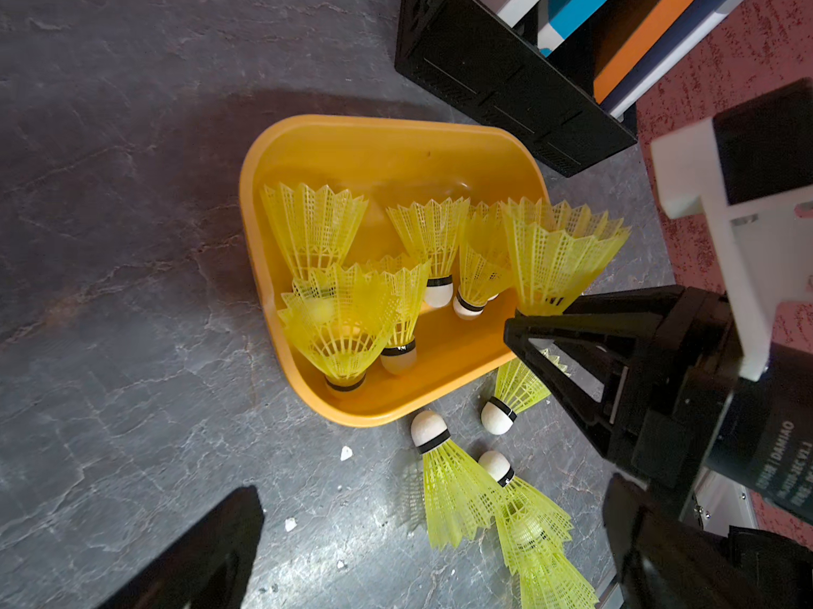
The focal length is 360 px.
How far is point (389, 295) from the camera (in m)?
0.22
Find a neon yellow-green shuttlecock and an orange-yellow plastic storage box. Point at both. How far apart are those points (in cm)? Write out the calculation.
Neon yellow-green shuttlecock: pixel (564, 241), depth ≈ 17.0 cm
Orange-yellow plastic storage box: pixel (397, 161), depth ≈ 27.2 cm
Offset across the image ≈ 11.4 cm
Depth offset = 27.2 - 17.0 = 10.2 cm
Straight-line distance = sqrt(offset across the image^2 + depth offset^2) = sqrt(11.4^2 + 10.2^2) = 15.3 cm
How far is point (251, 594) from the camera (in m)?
0.20
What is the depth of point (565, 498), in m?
0.37
